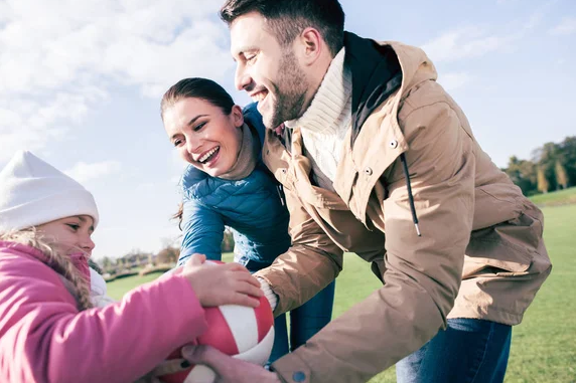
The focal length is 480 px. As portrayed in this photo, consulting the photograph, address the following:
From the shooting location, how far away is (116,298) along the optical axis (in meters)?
11.0

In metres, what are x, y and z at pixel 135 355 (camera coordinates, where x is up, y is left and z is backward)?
(-0.45, 0.42, -1.31)

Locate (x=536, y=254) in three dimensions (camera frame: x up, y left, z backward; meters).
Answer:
(-0.27, -1.07, -2.06)

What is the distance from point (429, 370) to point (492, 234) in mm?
652

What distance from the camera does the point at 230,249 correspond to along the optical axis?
20.3 meters

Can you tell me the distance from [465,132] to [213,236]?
161cm

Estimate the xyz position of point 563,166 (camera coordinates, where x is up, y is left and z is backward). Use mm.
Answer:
(2391, -26131, -45404)

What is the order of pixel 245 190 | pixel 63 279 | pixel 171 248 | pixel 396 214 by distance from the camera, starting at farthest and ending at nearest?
pixel 171 248 → pixel 245 190 → pixel 396 214 → pixel 63 279

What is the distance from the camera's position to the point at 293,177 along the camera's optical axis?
8.04 feet

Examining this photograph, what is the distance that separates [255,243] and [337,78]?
1.46 metres

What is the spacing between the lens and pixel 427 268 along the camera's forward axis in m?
1.78

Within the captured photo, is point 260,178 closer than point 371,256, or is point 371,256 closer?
point 371,256

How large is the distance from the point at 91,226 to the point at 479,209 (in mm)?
1647

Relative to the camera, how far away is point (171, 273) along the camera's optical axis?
1540 millimetres

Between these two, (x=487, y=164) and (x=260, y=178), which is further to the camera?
(x=260, y=178)

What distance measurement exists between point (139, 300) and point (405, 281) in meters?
0.97

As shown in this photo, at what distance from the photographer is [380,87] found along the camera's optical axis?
1971 mm

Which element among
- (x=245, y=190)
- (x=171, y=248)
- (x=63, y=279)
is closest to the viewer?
(x=63, y=279)

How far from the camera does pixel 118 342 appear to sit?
1278 mm

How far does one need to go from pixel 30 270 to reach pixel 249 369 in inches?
28.8

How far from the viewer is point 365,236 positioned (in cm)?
243

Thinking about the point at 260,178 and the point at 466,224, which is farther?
the point at 260,178

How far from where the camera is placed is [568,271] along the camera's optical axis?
7617 mm
